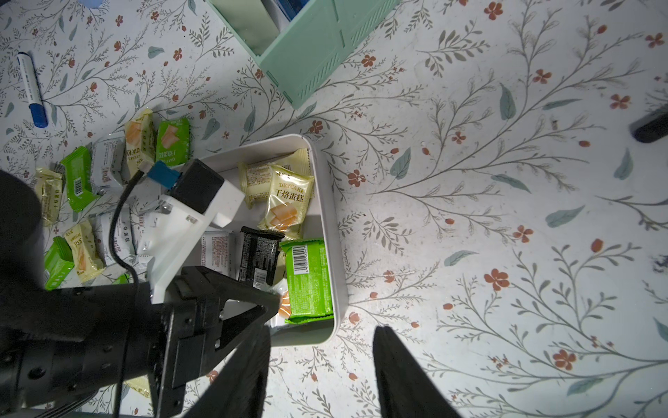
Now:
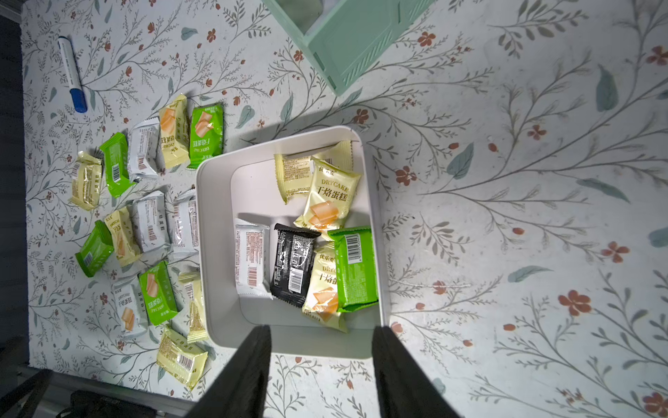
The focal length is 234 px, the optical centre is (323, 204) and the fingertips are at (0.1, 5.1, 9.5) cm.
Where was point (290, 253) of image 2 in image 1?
[254, 254]
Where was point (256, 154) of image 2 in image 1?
[220, 162]
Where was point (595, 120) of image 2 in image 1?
[500, 127]
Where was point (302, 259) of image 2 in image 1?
[265, 260]
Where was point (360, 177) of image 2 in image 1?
[314, 181]
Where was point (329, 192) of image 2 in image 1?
[287, 194]
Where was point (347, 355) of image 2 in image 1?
[311, 348]
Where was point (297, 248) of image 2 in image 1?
[261, 249]
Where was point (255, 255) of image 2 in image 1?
[221, 259]
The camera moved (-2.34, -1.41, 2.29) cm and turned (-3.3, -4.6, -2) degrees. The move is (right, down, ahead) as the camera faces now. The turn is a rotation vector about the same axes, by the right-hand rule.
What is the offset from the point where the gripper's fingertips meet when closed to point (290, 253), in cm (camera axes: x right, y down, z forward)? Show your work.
Match in image 1: (254, 254)
Lens distortion: small
Corrected for the turn = (254, 254) rotated by (3.3, 4.6, 2) degrees = (273, 237)
Parallax in x = 273 - 290 = -17 px
Pixels from centre = 273 - 323 = -50 px
Depth = (focal length × move right - pixels from centre × move ahead) / parallax = (234 × (-2.34) - (-50) × 2.29) / (-17) = (-547.56 - (-114.5)) / (-17) = -433.06 / (-17) = 25.5 cm
Right of the camera ≈ -3.7 cm
Down from the camera ≈ 4.9 cm
From the fingertips = (right, down, depth) - fingertips = (-3.7, 4.9, 25.5) - (0.1, 5.1, 9.5) = (-3.8, -0.2, 16.0) cm
Between the fingers? no
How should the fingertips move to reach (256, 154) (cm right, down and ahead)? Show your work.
Match in image 1: (220, 162)
Lens distortion: small
Corrected for the turn = (220, 162) rotated by (3.3, 4.6, 2) degrees = (242, 146)
Parallax in x = 242 - 256 = -14 px
Pixels from centre = 242 - 323 = -81 px
Depth = (focal length × move right - pixels from centre × move ahead) / parallax = (234 × (-2.34) - (-81) × 2.29) / (-14) = (-547.56 - (-185.49)) / (-14) = -362.07 / (-14) = 25.9 cm
Right of the camera ≈ -7.4 cm
Down from the camera ≈ -5.2 cm
From the fingertips = (right, down, depth) - fingertips = (-7.4, -5.2, 25.9) - (0.1, 5.1, 9.5) = (-7.5, -10.3, 16.4) cm
Between the fingers? no
